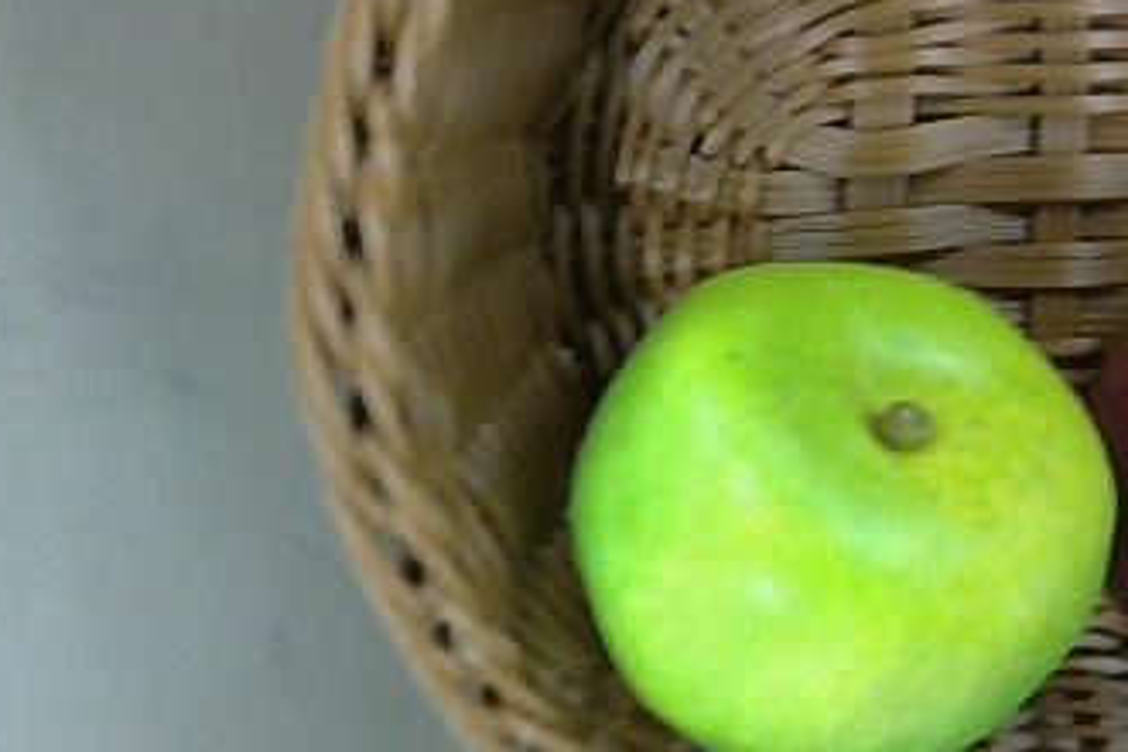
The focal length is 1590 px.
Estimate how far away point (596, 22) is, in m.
0.279
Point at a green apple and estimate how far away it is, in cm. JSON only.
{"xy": [846, 490], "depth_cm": 22.8}
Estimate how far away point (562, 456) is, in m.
0.287
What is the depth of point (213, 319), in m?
0.303
